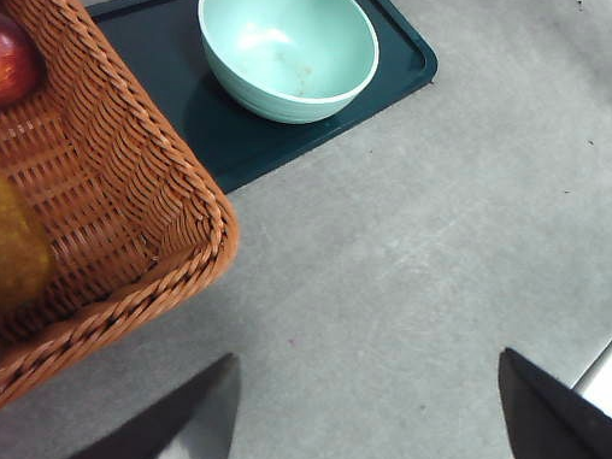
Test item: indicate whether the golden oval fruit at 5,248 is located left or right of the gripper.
Left.

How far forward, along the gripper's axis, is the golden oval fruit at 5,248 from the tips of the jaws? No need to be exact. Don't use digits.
One hundred twenty-seven millimetres.

